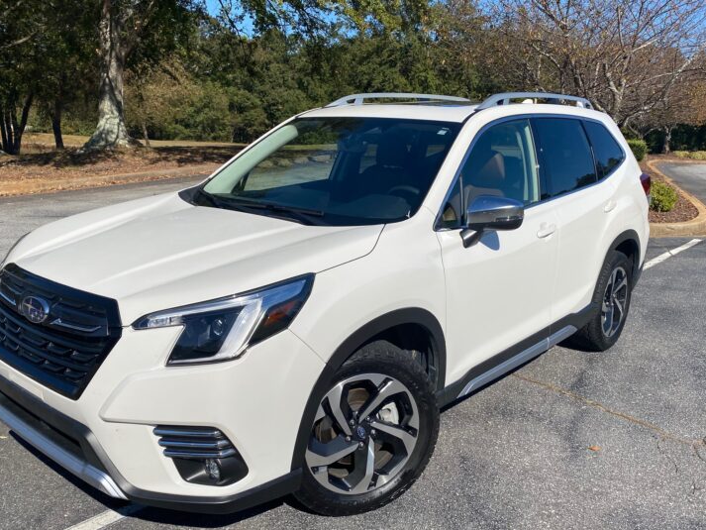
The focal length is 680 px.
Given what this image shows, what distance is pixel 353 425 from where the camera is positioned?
9.46ft

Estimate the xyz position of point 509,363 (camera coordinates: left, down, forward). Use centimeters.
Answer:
(-89, 56, 383)

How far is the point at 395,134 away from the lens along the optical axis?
12.6 ft

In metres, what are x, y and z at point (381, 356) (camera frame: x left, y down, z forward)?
(-0.12, 0.39, 2.91)

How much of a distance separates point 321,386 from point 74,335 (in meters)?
0.95

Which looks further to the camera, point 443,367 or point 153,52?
point 153,52

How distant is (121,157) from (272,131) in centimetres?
1498

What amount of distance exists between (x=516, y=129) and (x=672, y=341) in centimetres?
263

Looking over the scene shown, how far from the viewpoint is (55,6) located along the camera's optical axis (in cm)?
1753

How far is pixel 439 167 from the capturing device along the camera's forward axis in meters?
3.46

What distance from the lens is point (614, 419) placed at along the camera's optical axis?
411cm

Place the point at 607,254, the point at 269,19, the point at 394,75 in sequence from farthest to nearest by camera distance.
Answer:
the point at 394,75, the point at 269,19, the point at 607,254

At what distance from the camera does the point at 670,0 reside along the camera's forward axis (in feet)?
38.8

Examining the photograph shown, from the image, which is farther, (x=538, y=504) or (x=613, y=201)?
(x=613, y=201)

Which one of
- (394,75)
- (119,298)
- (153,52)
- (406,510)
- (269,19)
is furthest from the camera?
(394,75)

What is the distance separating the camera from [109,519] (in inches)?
117

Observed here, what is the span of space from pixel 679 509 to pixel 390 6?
16.3m

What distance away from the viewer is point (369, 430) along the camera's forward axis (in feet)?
9.74

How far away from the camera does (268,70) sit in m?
51.5

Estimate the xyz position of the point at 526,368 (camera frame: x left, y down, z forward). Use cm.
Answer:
(-125, 74, 487)

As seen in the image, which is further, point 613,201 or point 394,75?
point 394,75

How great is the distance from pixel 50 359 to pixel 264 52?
4548 centimetres

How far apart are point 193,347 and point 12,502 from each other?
140 cm
